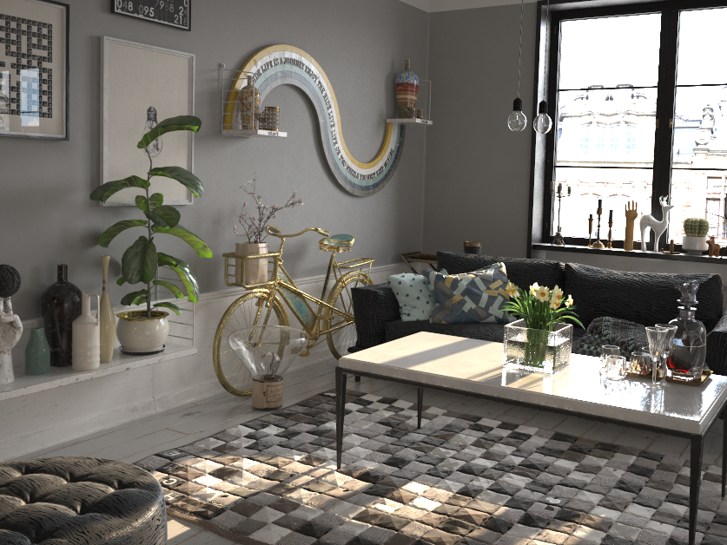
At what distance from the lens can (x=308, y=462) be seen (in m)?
3.41

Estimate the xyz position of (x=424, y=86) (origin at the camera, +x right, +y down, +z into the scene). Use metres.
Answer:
(0.50, -1.52, 6.19)

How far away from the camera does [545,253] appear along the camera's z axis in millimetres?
6059

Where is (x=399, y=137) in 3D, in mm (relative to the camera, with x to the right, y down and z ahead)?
(282, -1042, 5875)

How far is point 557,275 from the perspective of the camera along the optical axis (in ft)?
15.3

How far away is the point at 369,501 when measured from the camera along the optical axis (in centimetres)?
302

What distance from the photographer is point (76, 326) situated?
3.38 meters

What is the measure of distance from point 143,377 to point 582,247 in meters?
3.25

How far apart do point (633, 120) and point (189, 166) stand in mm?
34236

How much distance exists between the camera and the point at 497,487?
10.4ft

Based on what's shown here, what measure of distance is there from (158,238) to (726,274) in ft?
12.7

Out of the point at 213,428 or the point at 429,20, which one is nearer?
the point at 213,428

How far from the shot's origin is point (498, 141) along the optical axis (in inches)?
233

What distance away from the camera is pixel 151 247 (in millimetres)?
3622

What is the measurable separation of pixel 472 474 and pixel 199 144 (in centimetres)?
226

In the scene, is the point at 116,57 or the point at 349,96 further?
the point at 349,96

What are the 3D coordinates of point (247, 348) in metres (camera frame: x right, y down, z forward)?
(-0.59, 0.39, 4.02)

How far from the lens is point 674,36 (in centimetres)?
530

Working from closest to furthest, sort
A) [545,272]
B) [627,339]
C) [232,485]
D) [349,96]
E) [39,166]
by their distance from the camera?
[232,485] → [39,166] → [627,339] → [545,272] → [349,96]

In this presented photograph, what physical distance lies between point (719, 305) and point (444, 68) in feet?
9.65

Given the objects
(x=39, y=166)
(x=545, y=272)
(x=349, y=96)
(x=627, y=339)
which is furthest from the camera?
(x=349, y=96)

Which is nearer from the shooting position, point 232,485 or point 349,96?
point 232,485

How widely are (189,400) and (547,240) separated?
10.1ft
